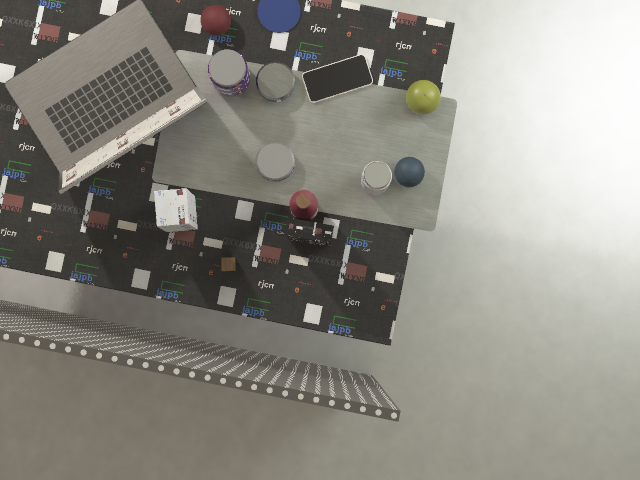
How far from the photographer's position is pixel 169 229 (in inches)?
122.37

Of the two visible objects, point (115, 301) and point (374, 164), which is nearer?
point (374, 164)

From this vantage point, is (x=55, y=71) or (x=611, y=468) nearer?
(x=55, y=71)

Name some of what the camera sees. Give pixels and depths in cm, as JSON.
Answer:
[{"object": "can", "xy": [275, 161], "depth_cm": 316.3}]

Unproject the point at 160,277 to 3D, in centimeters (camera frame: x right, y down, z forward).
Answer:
(-35.0, 8.2, 318.7)

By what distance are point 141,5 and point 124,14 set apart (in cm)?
4.2

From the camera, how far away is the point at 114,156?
298.0cm

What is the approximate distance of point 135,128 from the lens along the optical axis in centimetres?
314.9

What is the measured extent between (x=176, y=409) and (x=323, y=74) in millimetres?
1254

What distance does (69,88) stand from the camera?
3.195 meters

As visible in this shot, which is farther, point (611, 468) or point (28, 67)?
point (611, 468)

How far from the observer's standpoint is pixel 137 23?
10.505 feet

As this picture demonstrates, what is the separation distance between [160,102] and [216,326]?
3.342 feet

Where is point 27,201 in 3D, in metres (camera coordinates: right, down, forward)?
(-0.643, -0.085, 3.195)

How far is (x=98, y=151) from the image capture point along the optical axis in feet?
10.335

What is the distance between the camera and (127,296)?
159.73 inches

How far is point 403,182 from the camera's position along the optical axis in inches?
123.78

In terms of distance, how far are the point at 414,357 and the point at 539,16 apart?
102.2 centimetres
